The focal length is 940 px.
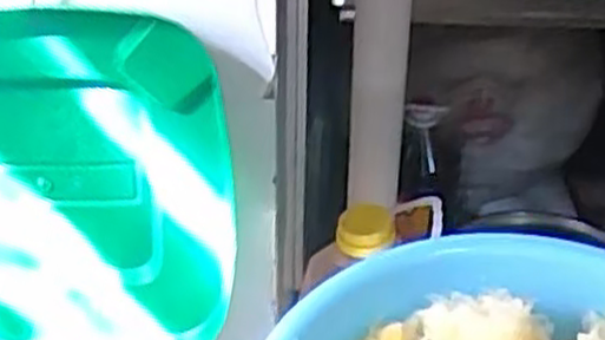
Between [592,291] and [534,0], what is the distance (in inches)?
32.30

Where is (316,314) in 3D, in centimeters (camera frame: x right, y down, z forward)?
(0.9, 8.8, 57.3)

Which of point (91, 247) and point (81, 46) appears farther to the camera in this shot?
point (91, 247)

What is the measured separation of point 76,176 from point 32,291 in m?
0.14

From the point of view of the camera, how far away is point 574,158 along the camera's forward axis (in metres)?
1.92

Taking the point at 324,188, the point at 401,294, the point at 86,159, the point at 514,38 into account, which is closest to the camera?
the point at 401,294

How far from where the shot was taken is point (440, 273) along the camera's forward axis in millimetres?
608

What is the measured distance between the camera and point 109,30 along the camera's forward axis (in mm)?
818

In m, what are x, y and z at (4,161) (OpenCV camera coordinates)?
(-0.283, -0.008, 0.904)

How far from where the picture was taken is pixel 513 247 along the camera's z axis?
62.4cm

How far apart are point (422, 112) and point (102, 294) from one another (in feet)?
2.41

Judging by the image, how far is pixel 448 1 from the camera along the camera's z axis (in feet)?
4.15

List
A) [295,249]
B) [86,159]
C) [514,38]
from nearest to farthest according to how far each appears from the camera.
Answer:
[86,159], [295,249], [514,38]

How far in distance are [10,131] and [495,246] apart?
48.9 centimetres

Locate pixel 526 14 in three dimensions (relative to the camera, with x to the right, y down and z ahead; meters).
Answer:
(0.330, -0.228, 1.376)

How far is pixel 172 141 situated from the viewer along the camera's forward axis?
2.915 ft

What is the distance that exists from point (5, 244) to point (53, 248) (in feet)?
0.15

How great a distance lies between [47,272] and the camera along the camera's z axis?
3.150 ft

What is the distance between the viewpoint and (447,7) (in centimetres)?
127.7

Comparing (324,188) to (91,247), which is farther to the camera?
(324,188)

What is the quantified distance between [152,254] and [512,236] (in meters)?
0.44

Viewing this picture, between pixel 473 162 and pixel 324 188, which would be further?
pixel 473 162

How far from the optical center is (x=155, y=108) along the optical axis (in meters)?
0.87
